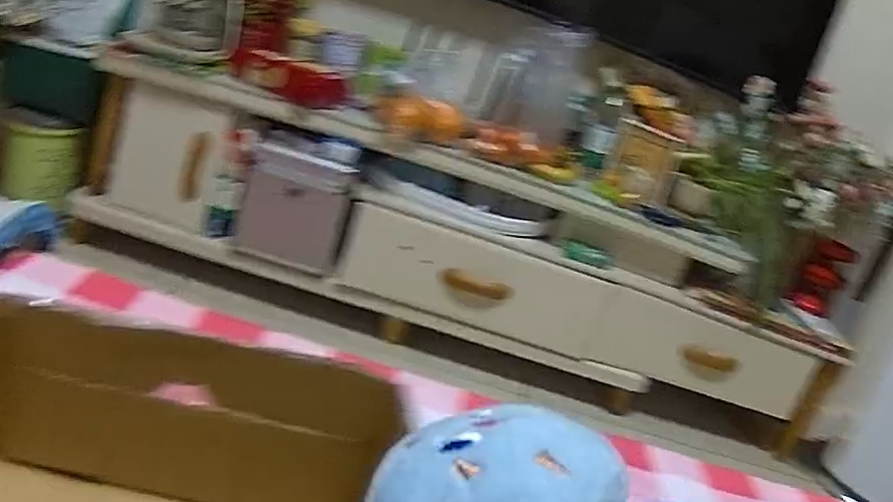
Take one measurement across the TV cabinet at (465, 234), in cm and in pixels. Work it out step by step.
Real size: about 33.4 cm
Opposite edges: (434, 328), (490, 163)
Apparent size = sqrt((490 - 434)^2 + (328 - 163)^2) = 174 px
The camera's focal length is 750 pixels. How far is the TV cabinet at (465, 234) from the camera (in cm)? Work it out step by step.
Depth = focal length * real size / apparent size = 750 * 33.4 / 174 = 144.0 cm
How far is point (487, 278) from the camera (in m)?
1.402
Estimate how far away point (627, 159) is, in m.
1.443
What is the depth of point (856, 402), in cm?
152.2
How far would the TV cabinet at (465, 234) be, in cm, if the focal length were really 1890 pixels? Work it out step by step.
Depth = focal length * real size / apparent size = 1890 * 33.4 / 174 = 362.8 cm
